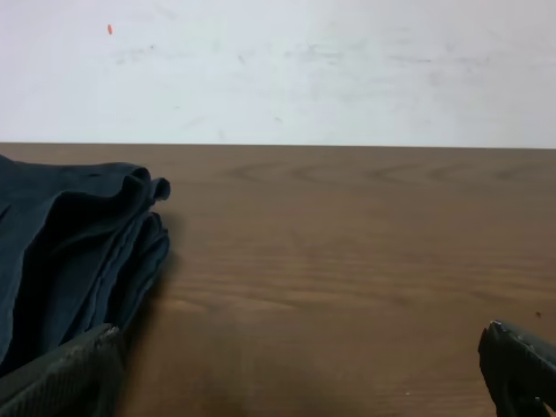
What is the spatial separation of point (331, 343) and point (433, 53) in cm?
46.4

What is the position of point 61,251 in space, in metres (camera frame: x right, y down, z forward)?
(-0.129, 0.026, 0.233)

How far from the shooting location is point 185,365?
0.278 m

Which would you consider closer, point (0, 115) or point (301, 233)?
point (301, 233)

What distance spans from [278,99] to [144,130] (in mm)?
217

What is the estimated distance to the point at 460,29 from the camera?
20.88 inches

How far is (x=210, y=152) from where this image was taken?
0.592m

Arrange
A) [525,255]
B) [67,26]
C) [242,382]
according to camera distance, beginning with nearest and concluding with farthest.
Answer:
[242,382]
[525,255]
[67,26]

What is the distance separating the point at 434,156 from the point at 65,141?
0.588 meters

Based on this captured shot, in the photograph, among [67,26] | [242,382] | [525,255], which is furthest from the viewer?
[67,26]

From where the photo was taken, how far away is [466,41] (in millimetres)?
537

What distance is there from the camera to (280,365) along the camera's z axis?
277 millimetres

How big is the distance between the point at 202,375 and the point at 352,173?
0.356 m

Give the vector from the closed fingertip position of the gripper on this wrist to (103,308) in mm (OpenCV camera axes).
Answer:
(-108, 25, 132)

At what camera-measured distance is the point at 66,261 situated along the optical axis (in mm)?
236

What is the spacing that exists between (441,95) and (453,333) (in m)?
0.414

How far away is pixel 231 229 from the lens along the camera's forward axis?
0.420 m

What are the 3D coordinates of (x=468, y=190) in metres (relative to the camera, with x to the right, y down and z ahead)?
(0.263, -0.025, 0.500)

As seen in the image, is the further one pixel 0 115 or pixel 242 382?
pixel 0 115

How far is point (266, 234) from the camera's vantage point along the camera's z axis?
41.4 centimetres

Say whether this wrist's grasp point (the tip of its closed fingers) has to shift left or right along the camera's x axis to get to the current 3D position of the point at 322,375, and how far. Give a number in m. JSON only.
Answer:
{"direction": "right", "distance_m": 0.027}

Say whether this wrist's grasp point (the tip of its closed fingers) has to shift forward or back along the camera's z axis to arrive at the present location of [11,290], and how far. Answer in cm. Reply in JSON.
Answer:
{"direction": "forward", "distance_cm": 9.5}

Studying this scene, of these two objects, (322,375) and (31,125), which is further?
(31,125)

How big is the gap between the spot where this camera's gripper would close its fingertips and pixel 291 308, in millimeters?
234

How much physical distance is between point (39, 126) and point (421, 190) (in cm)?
57.8

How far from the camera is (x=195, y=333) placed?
30.2 centimetres

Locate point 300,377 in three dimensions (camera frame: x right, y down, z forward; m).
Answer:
(0.017, 0.121, 0.268)
